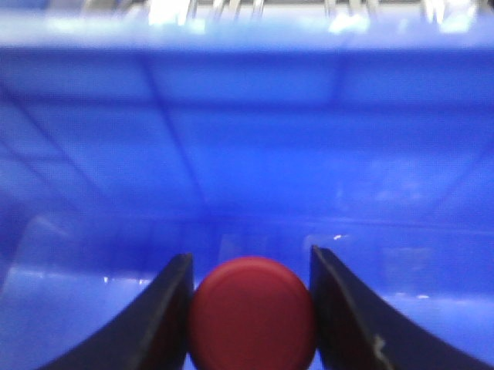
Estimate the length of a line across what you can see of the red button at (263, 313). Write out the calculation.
Physical size: about 3.3 cm
Endpoints: (190, 313), (313, 313)
Size in pixels = 313 - 190 = 123 px
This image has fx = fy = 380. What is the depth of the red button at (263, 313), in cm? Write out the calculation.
Distance = focal length * physical size / size in pixels = 380 * 3.3 / 123 = 10.2 cm
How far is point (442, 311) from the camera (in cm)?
21.4
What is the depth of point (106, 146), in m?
0.17
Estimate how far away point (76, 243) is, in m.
0.25
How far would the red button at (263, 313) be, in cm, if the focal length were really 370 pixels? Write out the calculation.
Distance = focal length * physical size / size in pixels = 370 * 3.3 / 123 = 9.9 cm
